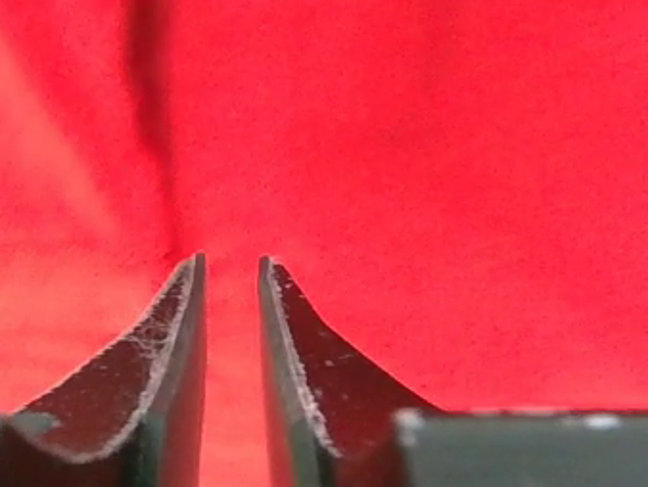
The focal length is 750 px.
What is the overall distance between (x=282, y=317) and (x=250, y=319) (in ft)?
0.28

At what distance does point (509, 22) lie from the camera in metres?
0.16

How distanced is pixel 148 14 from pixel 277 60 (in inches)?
1.22

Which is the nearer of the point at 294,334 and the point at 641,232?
the point at 294,334

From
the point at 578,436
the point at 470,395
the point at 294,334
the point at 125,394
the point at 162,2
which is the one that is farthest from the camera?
the point at 470,395

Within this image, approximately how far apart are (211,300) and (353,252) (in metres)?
0.04

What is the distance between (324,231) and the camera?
0.18m

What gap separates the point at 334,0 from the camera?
157 mm

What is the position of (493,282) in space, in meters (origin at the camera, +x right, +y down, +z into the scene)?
(0.040, 0.009, 0.184)

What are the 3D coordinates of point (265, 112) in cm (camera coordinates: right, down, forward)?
(-1.4, -3.0, 17.0)

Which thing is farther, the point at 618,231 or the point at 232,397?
the point at 232,397

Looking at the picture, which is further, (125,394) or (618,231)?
(618,231)

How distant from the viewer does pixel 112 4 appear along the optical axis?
0.529 feet

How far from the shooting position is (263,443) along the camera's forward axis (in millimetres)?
216

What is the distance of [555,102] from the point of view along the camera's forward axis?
162mm

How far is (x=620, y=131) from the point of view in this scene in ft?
0.54

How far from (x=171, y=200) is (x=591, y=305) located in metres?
0.10

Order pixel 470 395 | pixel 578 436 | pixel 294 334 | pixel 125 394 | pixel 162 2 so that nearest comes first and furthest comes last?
1. pixel 578 436
2. pixel 125 394
3. pixel 294 334
4. pixel 162 2
5. pixel 470 395

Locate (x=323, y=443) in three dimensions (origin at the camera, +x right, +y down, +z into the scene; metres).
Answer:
(0.000, 0.016, 0.064)

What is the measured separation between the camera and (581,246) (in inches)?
6.98

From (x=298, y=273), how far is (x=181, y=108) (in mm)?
50

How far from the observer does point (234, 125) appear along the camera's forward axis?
0.566ft

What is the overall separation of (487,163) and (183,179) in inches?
2.81
